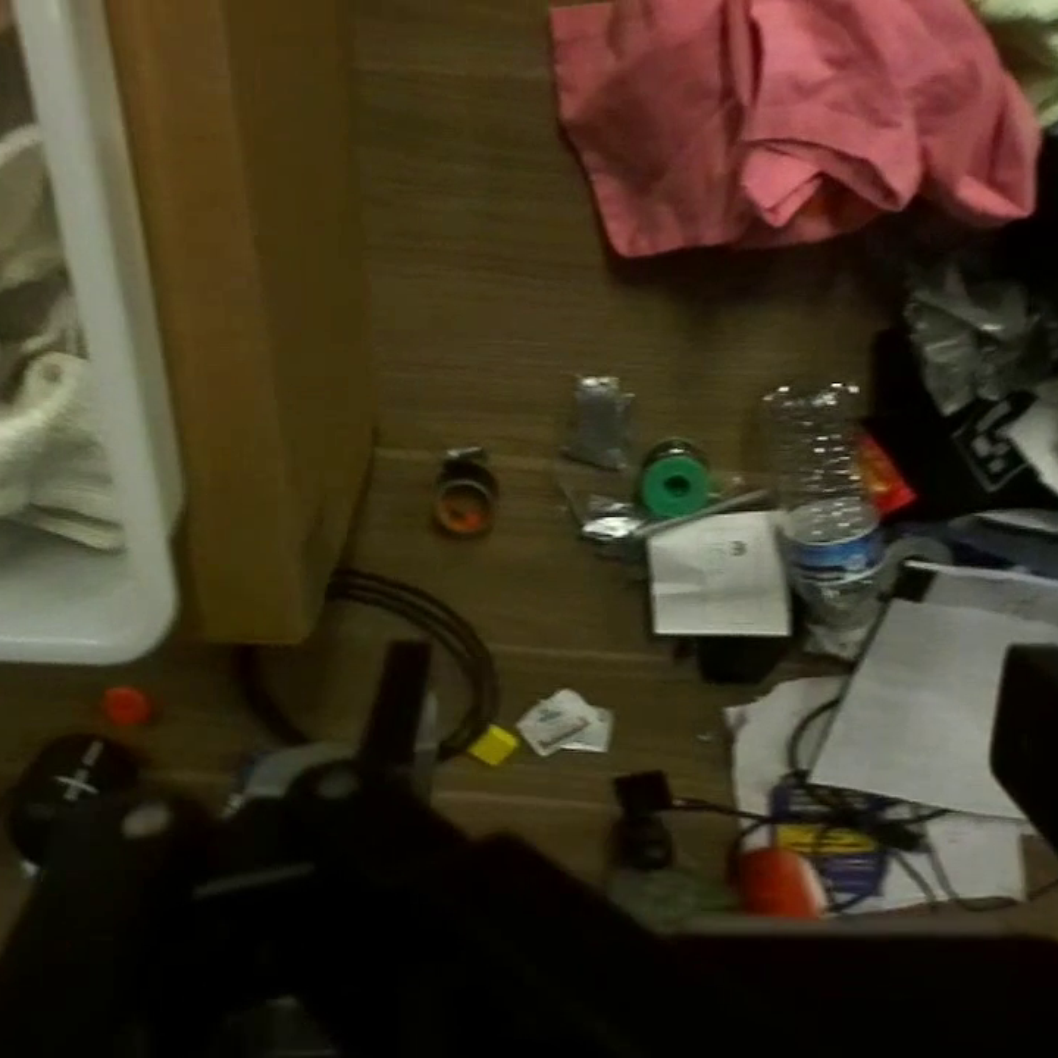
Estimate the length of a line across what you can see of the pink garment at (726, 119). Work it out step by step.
True size: about 25.4 cm
Endpoints: (566, 133), (1021, 96)
Size in pixels = sqrt((1021 - 566)^2 + (133 - 96)^2) = 457 px
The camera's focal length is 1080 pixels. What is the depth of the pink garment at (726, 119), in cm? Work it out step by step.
Distance = focal length * true size / size in pixels = 1080 * 25.4 / 457 = 60.0 cm
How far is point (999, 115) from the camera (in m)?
0.56
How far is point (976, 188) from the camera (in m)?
0.57
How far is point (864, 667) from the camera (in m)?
0.84
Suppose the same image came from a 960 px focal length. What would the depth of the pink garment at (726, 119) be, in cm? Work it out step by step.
Distance = focal length * true size / size in pixels = 960 * 25.4 / 457 = 53.4 cm
